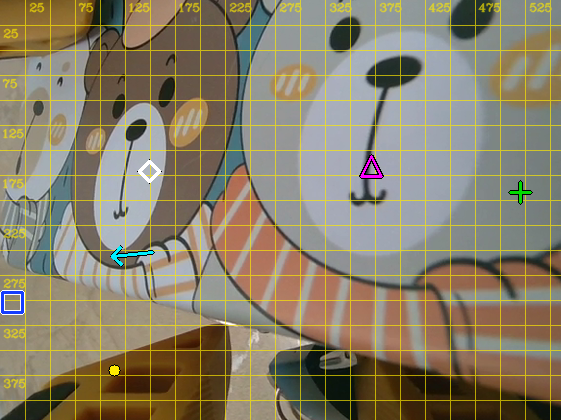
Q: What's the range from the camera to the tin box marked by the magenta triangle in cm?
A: 3.9 cm
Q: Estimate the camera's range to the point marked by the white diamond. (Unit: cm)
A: 6.5 cm
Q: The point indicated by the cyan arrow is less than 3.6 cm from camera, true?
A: nope
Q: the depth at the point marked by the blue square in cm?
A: 28.4 cm
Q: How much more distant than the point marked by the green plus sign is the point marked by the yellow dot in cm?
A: 3.9 cm
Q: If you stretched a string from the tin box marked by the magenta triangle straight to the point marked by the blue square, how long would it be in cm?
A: 32.6 cm
